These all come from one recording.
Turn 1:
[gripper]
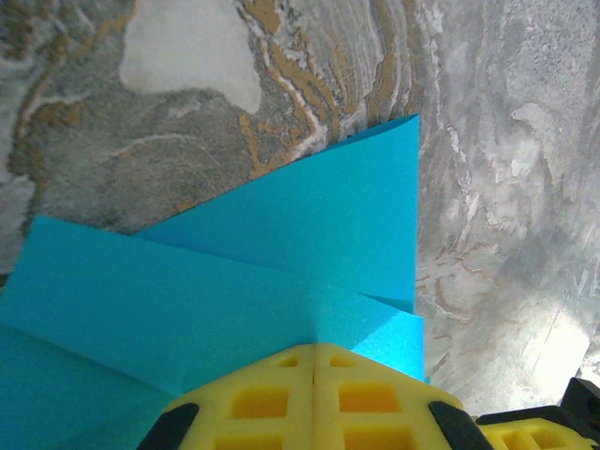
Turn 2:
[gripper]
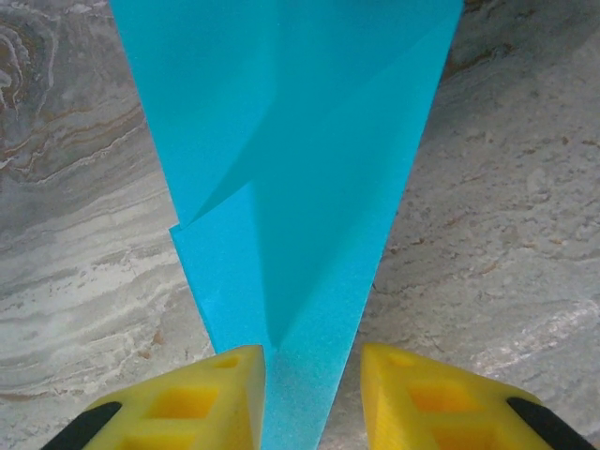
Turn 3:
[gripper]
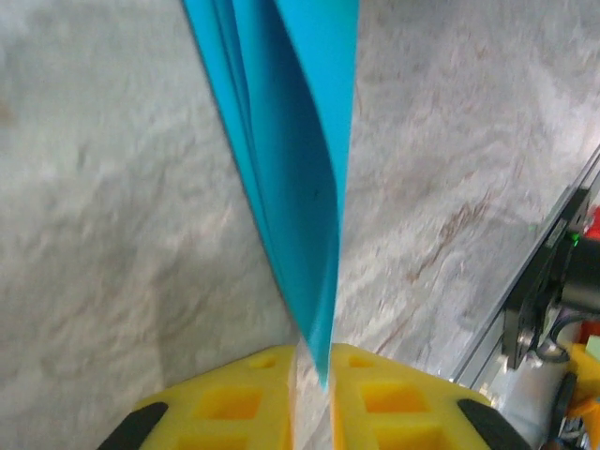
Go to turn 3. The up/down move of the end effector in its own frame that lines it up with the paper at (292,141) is 5 cm up.
